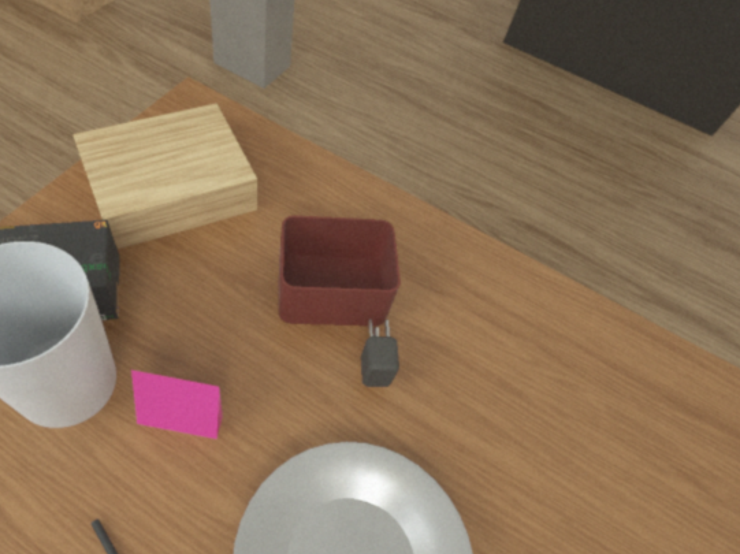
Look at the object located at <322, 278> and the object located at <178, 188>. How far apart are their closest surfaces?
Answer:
approx. 54 millimeters
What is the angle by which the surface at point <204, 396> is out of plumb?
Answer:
approx. 18 deg
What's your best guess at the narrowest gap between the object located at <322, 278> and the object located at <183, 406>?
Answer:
approx. 89 millimeters
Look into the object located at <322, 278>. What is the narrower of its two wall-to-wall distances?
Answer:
approx. 64 millimeters
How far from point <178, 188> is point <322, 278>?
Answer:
approx. 135 millimeters
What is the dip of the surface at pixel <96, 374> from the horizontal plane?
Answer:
approx. 86 deg
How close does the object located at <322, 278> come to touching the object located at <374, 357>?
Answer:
approx. 8 millimeters
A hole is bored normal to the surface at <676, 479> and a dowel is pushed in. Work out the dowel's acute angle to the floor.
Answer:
approx. 90 deg
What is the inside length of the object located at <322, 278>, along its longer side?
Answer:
approx. 84 millimeters
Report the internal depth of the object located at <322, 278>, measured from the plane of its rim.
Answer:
approx. 49 millimeters
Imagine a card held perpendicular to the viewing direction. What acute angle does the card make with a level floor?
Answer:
approx. 36 deg
